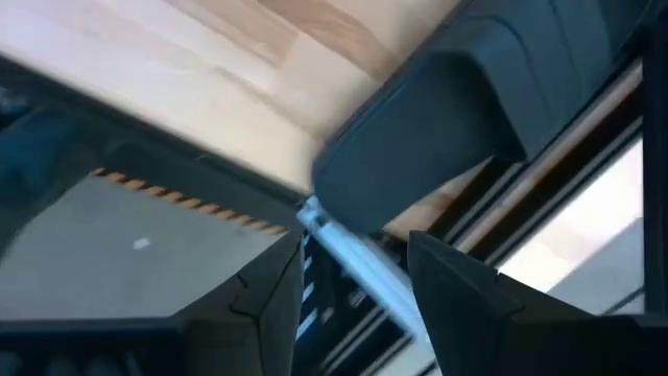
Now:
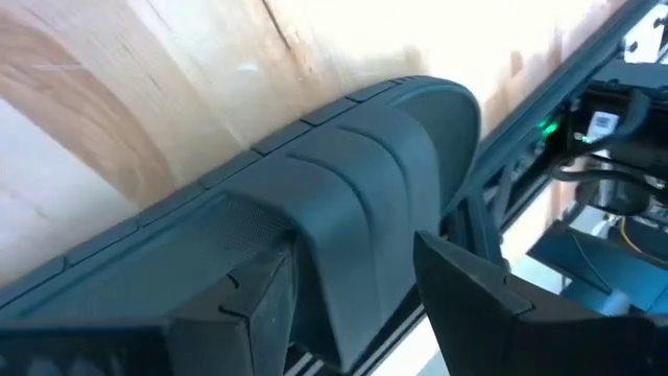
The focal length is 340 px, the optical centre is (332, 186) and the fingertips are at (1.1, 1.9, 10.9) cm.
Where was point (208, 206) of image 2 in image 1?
[418, 70]
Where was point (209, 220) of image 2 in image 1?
[422, 79]
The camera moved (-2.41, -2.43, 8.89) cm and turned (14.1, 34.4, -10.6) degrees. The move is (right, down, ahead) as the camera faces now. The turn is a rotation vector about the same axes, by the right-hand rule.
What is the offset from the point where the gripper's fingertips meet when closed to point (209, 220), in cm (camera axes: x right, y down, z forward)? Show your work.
Match in image 1: (422, 79)
Lens distortion: small
Without the rotation = (422, 79) rotated by (-14.1, -34.4, 10.6) degrees = (222, 166)
Parallax in y = 166 − 220 = -54 px
Pixels from centre = 166 − 186 = -20 px
Depth = (focal length × move down − pixels from centre × move ahead) ÷ parallax = (340 × (-2.43) − (-20) × 8.89) ÷ (-54) = (-826.2 − (-177.8)) ÷ (-54) = -648.4 ÷ (-54) = 12.0 cm
Right of the camera = (x − centre x) × depth ÷ focal length = (209 − 332) × 12.0 ÷ 340 = -4.3 cm
Down from the camera = (y − centre y) × depth ÷ focal length = (220 − 186) × 12.0 ÷ 340 = 1.2 cm
Offset = (right, down, depth) − fingertips = (-4.3, 1.2, 12.0) − (1.1, 1.9, 10.9) = (-5.4, -0.7, 1.1) cm
Between the fingers? no
